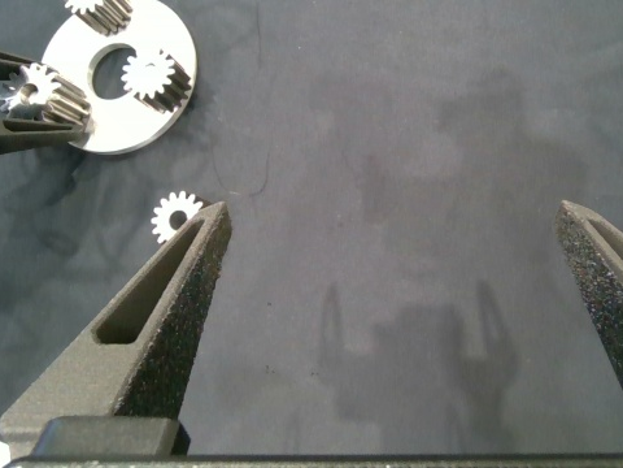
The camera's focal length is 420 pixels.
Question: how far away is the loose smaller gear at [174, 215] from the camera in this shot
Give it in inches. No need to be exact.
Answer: 12

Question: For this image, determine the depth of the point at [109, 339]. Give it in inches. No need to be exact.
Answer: 3

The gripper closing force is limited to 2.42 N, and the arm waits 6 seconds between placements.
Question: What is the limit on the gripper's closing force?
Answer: 2.42 N

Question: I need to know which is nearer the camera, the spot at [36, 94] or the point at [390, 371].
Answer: point at [390, 371]

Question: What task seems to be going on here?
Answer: A robot seems to be placing small gears onto a metal plate.

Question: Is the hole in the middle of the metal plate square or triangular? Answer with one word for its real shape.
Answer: Round

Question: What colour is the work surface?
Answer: The work surface is dark grey.

